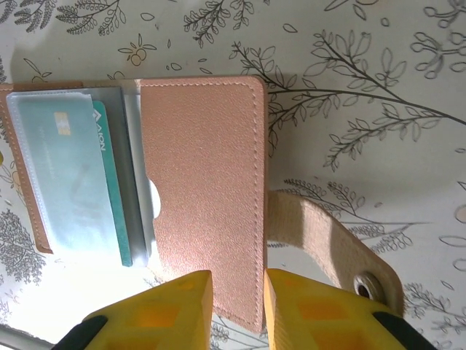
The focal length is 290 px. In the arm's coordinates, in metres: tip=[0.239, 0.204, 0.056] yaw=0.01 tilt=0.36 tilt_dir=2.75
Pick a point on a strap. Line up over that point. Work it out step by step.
Strap: pixel (300, 224)
Going straight down, the gripper lands at: (252, 254)
Gap right in the image ≈ 0.016 m
Gap up in the image ≈ 0.009 m
Image right, in the arm's axes = (cos(yaw), sin(yaw)) = (cos(0.01), sin(0.01)) = (1.000, 0.010)
Image up, in the arm's axes = (-sin(yaw), cos(yaw)) = (-0.010, 1.000)
Move = gap right * image right + gap up * image up = 0.016 * (1.000, 0.010) + 0.009 * (-0.010, 1.000) = (0.016, 0.009) m
New position = tip + move = (0.239, 0.204) + (0.016, 0.009) = (0.255, 0.213) m
Length of the move = sqrt(0.016^2 + 0.009^2) = 0.018 m
Lined up already (within 0.02 m)? 0.018 < 0.02, so yes
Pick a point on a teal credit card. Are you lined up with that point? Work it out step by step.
Teal credit card: pixel (54, 124)
Going straight down, the gripper lands at: (252, 254)
Gap right in the image ≈ -0.101 m
Gap up in the image ≈ 0.046 m
Image right, in the arm's axes = (cos(yaw), sin(yaw)) = (cos(0.01), sin(0.01)) = (1.000, 0.010)
Image up, in the arm's axes = (-sin(yaw), cos(yaw)) = (-0.010, 1.000)
Move = gap right * image right + gap up * image up = -0.101 * (1.000, 0.010) + 0.046 * (-0.010, 1.000) = (-0.101, 0.045) m
New position = tip + move = (0.239, 0.204) + (-0.101, 0.045) = (0.138, 0.249) m
Length of the move = sqrt((-0.101)^2 + 0.045^2) = 0.111 m
Lined up (within 0.02 m)? 0.111 >= 0.02, so no
